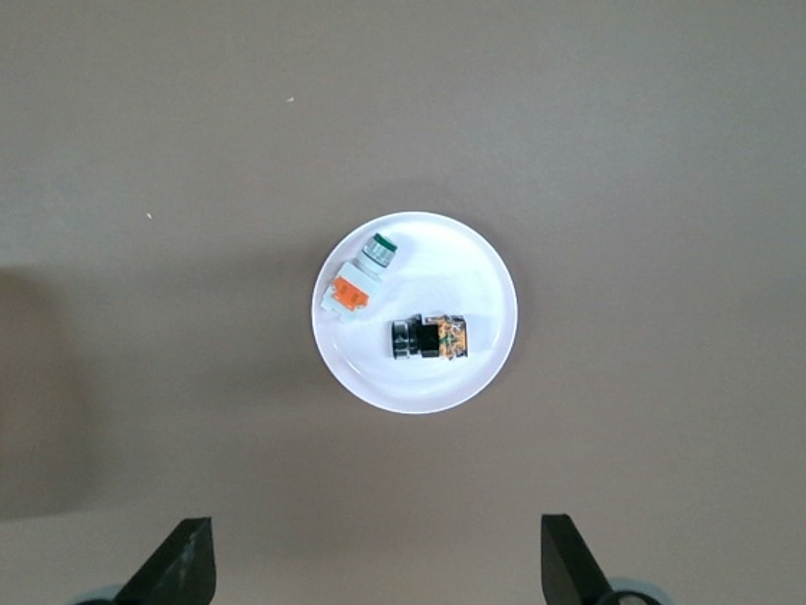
The gripper's vertical error to the plate @ [446, 270], expressed in its own frame, is 7 centimetres up.
To line the gripper up with the plate @ [446, 270], it needs to move 4 centimetres right.
The forward offset of the plate @ [446, 270] from the gripper's fingertips along the gripper's axis is 35 centimetres.
